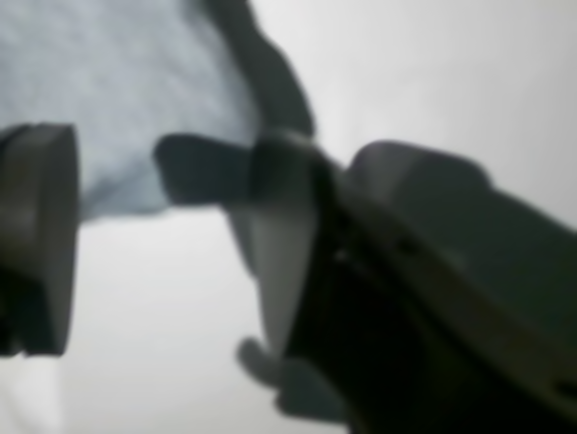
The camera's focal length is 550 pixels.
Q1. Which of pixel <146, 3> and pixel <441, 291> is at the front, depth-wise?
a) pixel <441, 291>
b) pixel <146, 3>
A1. a

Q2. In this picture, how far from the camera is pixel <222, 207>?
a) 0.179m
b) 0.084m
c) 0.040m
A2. a

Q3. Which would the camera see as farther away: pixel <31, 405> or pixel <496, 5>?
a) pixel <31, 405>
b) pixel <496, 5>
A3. a

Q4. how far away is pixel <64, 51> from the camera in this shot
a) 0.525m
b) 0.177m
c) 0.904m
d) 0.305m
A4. b

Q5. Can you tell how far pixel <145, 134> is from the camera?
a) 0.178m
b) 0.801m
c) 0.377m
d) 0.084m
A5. a

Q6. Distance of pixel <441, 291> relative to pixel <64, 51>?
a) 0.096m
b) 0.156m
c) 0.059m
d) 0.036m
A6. b

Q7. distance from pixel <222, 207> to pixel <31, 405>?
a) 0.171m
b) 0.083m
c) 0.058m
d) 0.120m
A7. d

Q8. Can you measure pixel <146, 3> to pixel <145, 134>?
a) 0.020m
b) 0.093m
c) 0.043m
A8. c

